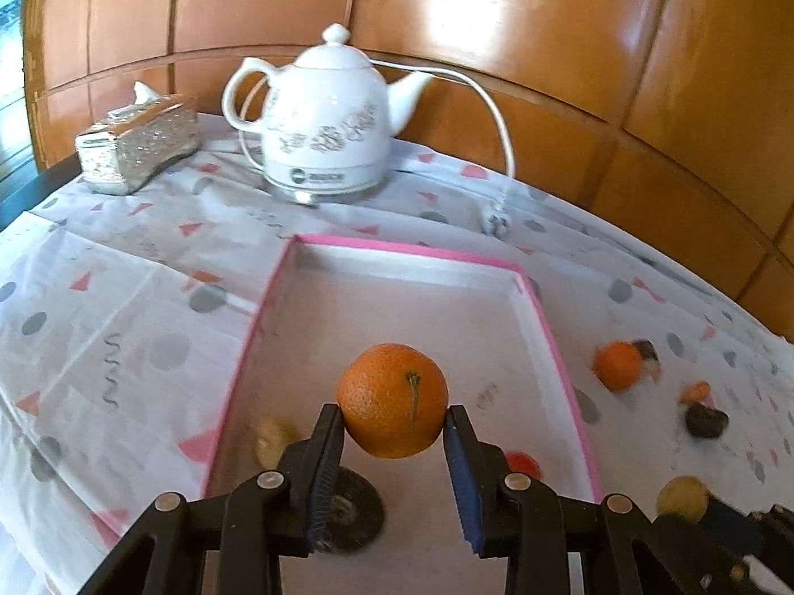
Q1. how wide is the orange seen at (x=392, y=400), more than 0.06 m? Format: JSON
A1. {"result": false}

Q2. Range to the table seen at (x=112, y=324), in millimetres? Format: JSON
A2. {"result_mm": 201}

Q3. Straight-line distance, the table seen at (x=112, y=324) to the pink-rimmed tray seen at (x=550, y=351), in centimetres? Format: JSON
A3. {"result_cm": 31.7}

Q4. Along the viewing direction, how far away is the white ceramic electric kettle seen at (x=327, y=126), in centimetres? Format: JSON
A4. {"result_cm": 29.3}

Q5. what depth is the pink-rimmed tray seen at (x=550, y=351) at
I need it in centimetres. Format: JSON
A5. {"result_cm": 21.5}

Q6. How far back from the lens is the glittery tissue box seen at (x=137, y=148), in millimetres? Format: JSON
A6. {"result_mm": 317}

